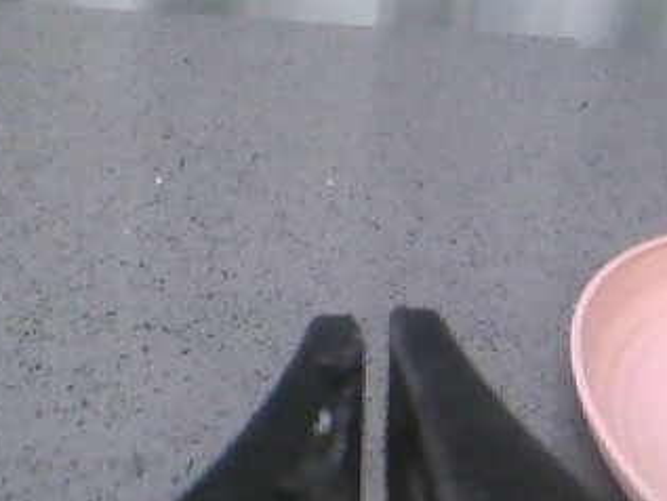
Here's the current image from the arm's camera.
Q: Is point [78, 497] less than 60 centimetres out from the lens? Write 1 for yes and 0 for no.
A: 1
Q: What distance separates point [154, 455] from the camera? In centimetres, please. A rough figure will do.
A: Close to 31 centimetres.
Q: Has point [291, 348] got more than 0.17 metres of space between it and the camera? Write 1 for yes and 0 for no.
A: 1
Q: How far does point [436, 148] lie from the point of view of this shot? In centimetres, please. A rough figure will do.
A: The depth is 49 centimetres.
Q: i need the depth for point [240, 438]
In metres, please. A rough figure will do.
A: That's 0.09 metres.
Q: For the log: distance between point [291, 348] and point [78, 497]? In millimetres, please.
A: Approximately 88 millimetres.
